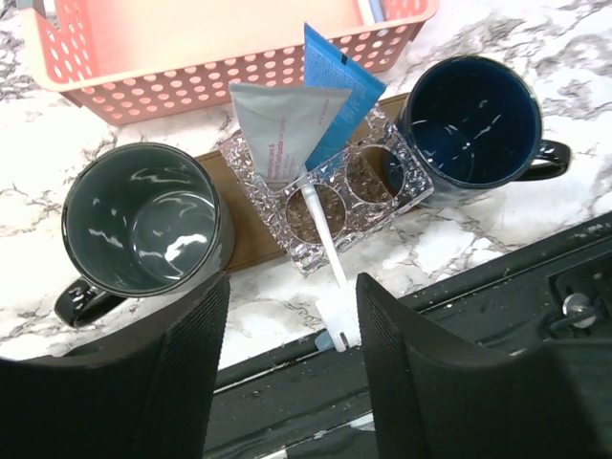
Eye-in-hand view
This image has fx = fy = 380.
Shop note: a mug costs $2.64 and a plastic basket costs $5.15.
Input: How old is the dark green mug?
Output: The photo can't show how old the mug is.
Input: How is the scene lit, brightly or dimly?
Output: Brightly lit
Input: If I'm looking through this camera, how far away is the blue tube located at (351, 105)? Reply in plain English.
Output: The z-distance from the camera to the blue tube located at (351, 105) is 18.6 cm.
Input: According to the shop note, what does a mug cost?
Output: A mug costs $2.64.
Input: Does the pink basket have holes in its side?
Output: Yes, its side is covered in small holes.
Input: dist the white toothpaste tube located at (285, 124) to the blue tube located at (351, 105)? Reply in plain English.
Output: Going straight from the white toothpaste tube located at (285, 124) to the blue tube located at (351, 105) covers 3.7 cm.
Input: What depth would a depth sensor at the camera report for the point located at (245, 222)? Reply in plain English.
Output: The range from the camera to the point located at (245, 222) is 30.5 cm.
